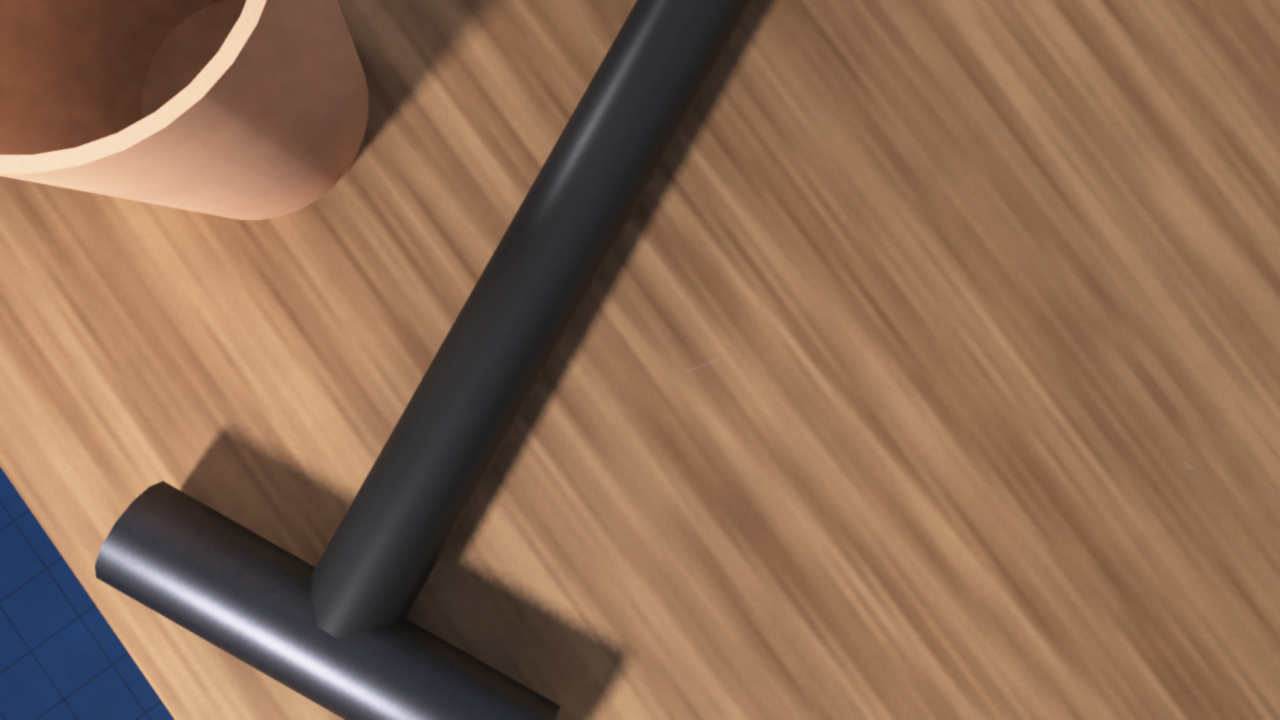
How far from the camera would you say the surface at [208, 497] is?
0.28 metres
Compute the depth difference, the surface at [85, 617] minus the surface at [934, 423].
0.83 metres
Camera-wise, the surface at [368, 682] or the surface at [51, 183], which is closer?
the surface at [51, 183]
Estimate how far from the lens the surface at [359, 143] is.
0.28 metres
how far apart the surface at [85, 617] and the surface at [359, 143]
1.01 metres
The surface at [339, 76]: more than 0.6 metres from the lens or not?
no
